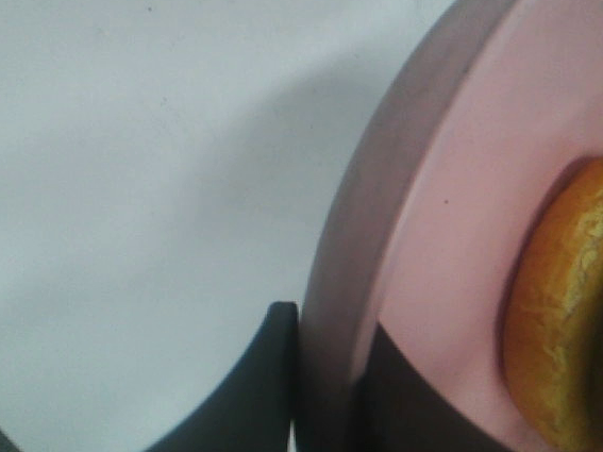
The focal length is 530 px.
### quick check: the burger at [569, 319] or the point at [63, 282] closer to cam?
The burger at [569, 319], I think.

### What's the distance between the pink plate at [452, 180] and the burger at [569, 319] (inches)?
Somewhere around 2.0 inches.

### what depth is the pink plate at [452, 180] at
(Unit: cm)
12.6 centimeters.

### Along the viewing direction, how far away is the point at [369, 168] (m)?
0.089 meters or so.

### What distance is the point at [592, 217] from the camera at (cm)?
14.1 centimeters or so.

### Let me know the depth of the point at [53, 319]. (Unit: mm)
Close to 238 millimeters.

